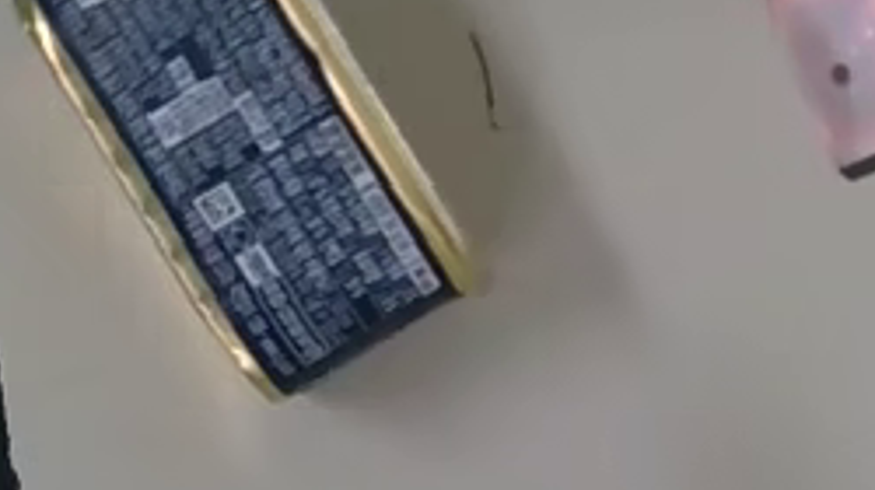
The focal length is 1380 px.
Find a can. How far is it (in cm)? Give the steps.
Pixel: (274, 180)
Opposite edges: (133, 202), (358, 67)
Span in the image = sqrt((358 - 133)^2 + (202 - 67)^2) = 262 px
Actual span: about 4.9 cm
Depth = focal length * actual span / span in the image = 1380 * 4.9 / 262 = 25.8 cm
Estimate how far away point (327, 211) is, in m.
0.26
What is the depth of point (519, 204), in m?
0.32
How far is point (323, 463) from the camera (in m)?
0.31
